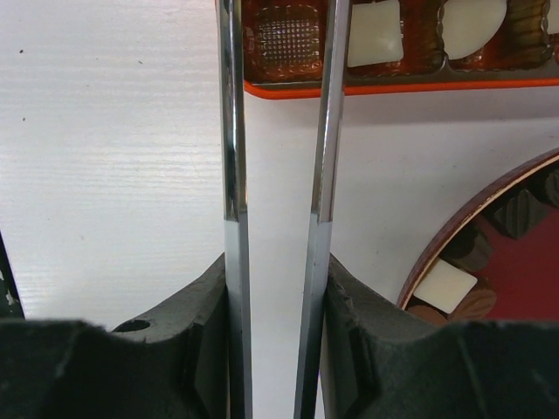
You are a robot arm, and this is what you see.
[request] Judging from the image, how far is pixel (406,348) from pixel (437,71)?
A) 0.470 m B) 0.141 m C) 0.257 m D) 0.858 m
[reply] B
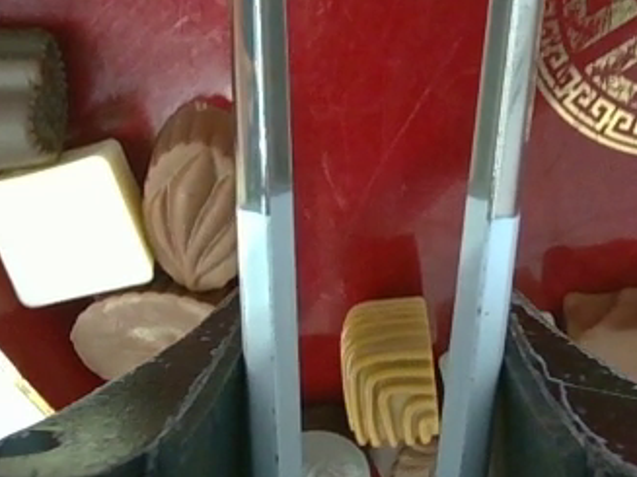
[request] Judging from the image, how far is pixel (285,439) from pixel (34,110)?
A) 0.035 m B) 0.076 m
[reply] B
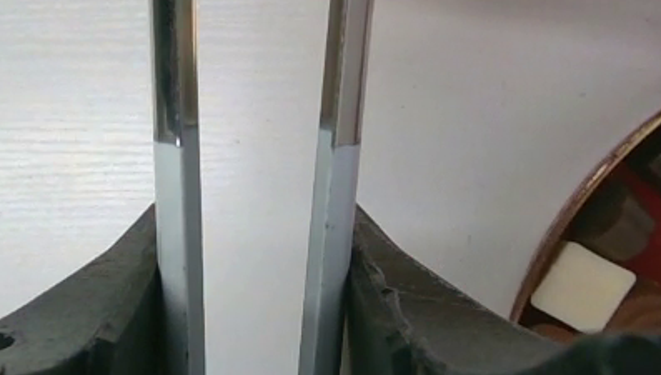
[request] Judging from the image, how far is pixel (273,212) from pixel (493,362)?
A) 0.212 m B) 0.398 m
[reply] A
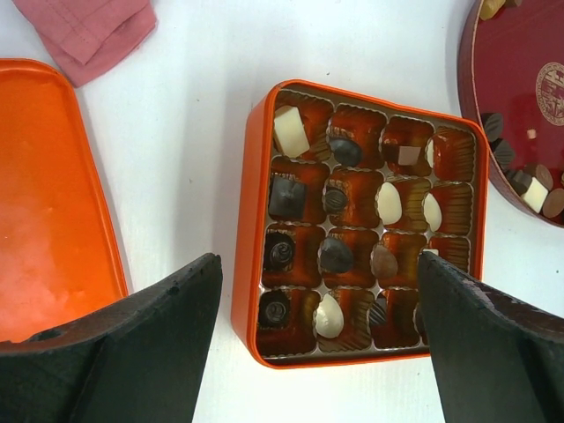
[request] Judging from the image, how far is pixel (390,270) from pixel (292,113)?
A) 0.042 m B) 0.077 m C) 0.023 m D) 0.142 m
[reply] D
